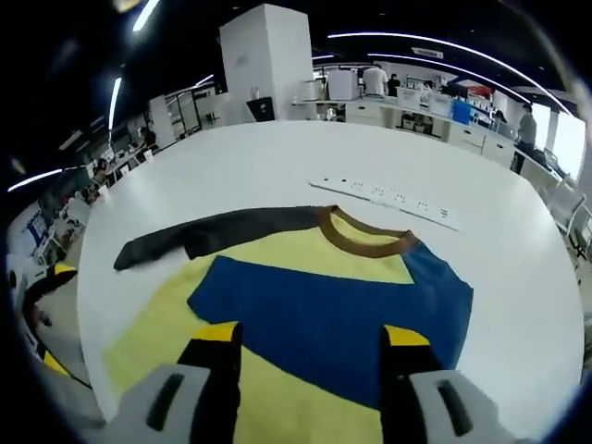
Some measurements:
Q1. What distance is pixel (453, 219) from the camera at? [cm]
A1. Around 26.7 centimeters.

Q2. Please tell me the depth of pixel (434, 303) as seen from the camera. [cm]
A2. Depth: 16.9 centimeters.

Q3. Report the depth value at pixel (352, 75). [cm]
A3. About 160.3 centimeters.

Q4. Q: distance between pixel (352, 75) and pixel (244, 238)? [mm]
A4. I get 2339 millimeters.

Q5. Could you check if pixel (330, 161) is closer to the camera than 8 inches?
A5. No

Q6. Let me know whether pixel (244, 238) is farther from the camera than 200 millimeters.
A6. Yes

